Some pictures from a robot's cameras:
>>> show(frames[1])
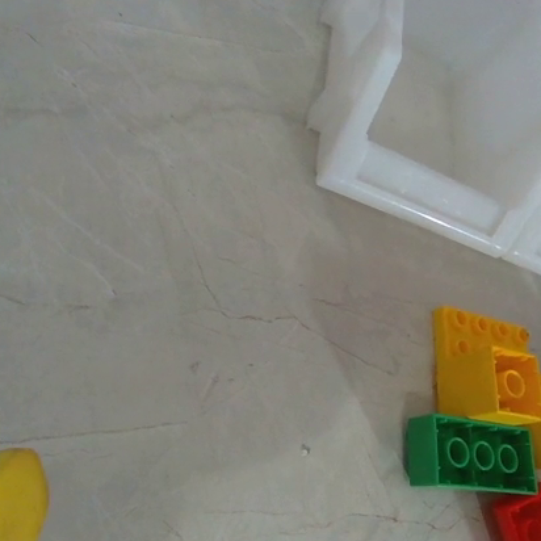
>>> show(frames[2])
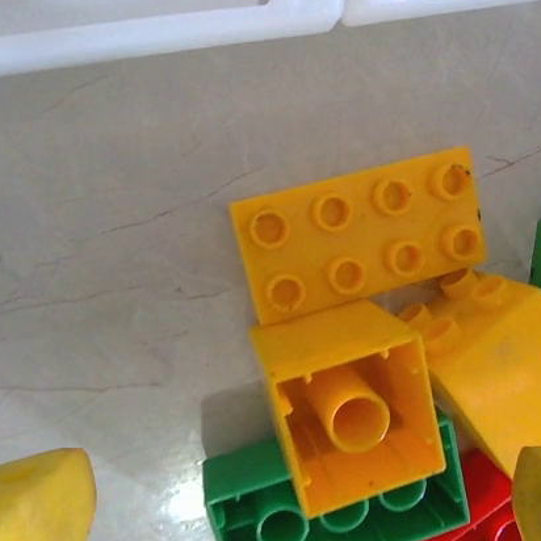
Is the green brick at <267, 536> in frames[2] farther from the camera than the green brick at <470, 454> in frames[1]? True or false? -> False.
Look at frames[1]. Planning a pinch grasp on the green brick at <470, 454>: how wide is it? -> 3.1 centimetres.
